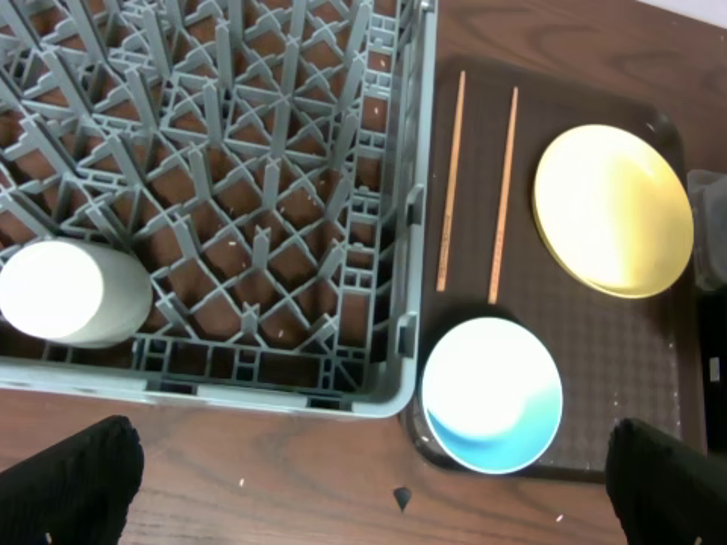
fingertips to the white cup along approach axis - 17.7 centimetres
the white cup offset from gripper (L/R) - 18.1 centimetres to the left
